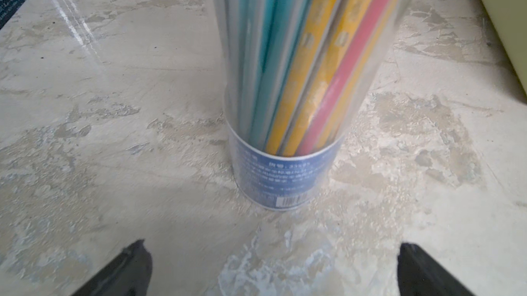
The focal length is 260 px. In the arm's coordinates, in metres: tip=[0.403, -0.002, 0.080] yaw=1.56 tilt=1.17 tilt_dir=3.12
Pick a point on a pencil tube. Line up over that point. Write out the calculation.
Pencil tube: pixel (280, 52)
Going straight down, the gripper lands at: (272, 285)
Gap right in the image ~ -0.001 m
Gap up in the image ~ 0.038 m
Image right, in the arm's axes = (cos(yaw), sin(yaw)) = (cos(1.56), sin(1.56)) = (0.011, 1.000)
Image up, in the arm's axes = (-sin(yaw), cos(yaw)) = (-1.000, 0.011)
Move = gap right * image right + gap up * image up = -0.001 * (0.011, 1.000) + 0.038 * (-1.000, 0.011) = (-0.038, -0.001) m
Target = tip + move = (0.403, -0.002) + (-0.038, -0.001) = (0.365, -0.003) m
Distance to move = sqrt((-0.038)**2 + (-0.001)**2) = 0.038 m
Lined up already (within 0.02 m)? 0.038 >= 0.02, so no
